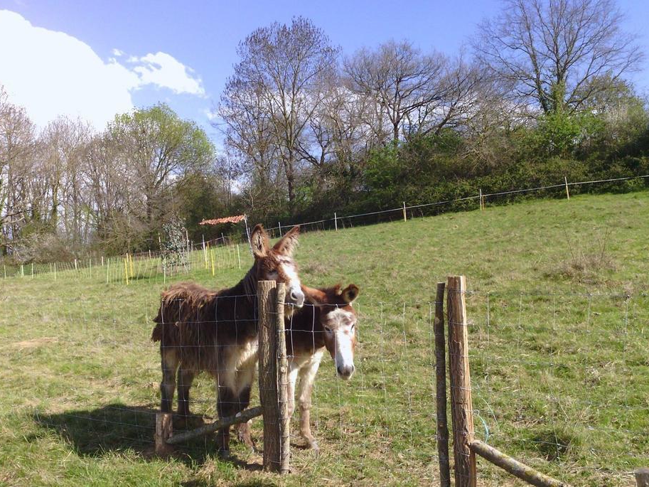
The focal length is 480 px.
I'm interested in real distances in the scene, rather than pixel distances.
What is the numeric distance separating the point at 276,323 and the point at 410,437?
1.97m

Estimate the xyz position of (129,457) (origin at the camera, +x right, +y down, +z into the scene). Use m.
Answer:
(-1.90, 2.08, 4.62)

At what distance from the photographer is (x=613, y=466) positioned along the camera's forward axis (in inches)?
162

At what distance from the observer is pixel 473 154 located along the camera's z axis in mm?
30754

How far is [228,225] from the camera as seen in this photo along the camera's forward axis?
38.3m

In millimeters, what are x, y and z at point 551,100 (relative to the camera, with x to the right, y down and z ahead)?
(15736, -9897, 33894)

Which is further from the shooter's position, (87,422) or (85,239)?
(85,239)

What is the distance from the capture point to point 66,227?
122 feet

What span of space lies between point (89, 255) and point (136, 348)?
96.1 feet

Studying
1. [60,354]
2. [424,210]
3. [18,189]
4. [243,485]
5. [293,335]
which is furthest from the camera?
[18,189]

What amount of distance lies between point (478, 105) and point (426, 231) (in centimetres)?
1624

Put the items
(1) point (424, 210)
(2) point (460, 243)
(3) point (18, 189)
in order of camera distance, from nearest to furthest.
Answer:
(2) point (460, 243)
(1) point (424, 210)
(3) point (18, 189)

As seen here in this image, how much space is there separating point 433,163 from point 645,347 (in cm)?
2602

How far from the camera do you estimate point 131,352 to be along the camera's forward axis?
895cm

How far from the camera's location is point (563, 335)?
25.1ft

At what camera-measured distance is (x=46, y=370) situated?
26.4 ft

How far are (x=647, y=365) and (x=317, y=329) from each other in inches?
178

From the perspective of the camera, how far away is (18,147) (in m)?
33.1

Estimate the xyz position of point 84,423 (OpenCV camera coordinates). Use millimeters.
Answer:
(-2880, 2161, 5704)

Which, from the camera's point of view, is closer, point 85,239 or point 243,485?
point 243,485

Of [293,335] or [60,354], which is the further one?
[60,354]

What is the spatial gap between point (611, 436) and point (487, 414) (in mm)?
1173

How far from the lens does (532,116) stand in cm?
3303
